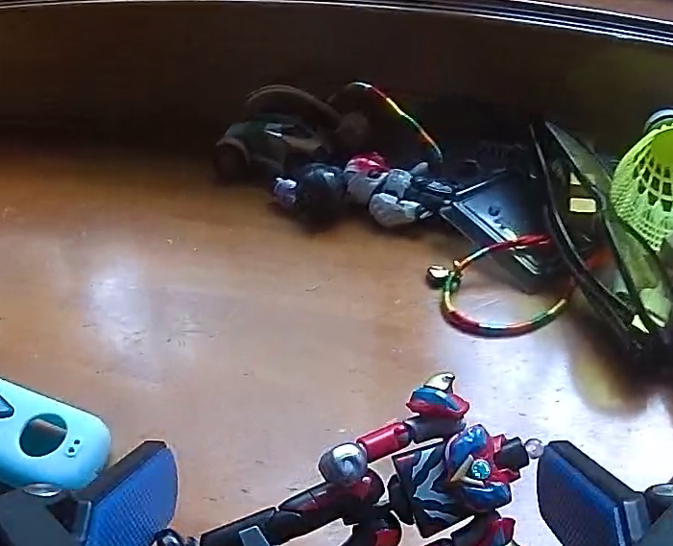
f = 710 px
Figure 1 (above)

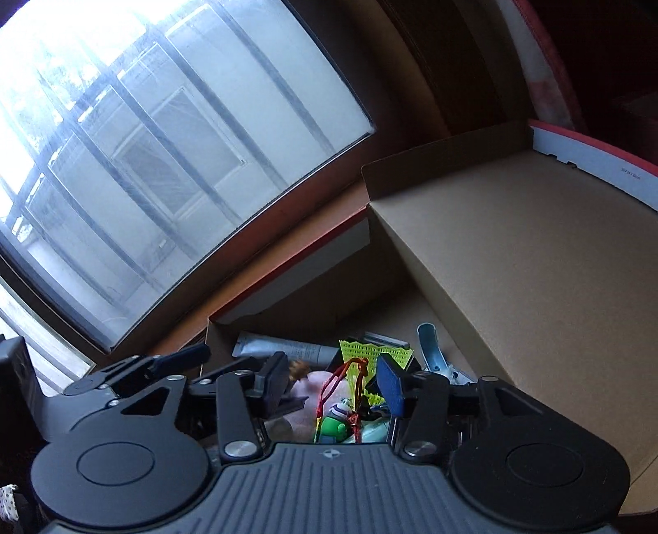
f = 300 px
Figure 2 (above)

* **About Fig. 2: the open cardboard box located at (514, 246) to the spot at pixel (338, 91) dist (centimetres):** 43.3
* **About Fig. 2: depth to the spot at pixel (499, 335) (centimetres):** 14.9
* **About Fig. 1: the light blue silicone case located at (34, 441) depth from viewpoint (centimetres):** 21.4
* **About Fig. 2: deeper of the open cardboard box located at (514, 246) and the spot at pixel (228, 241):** spot at pixel (228, 241)
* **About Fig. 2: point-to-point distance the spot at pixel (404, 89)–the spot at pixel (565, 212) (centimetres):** 26.0
